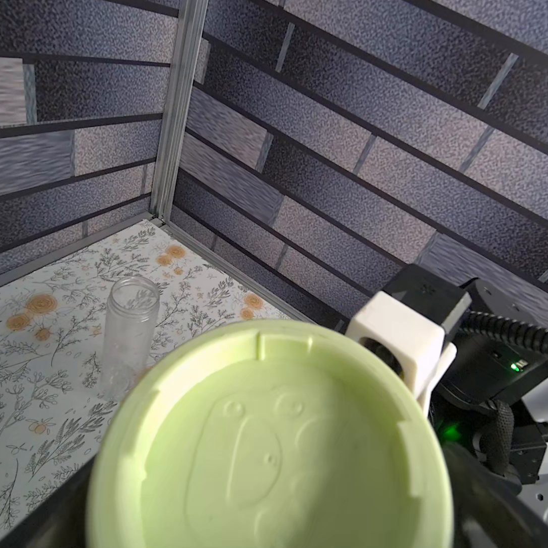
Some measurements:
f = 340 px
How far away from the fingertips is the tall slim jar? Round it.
33 centimeters
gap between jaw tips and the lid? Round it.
2 centimeters
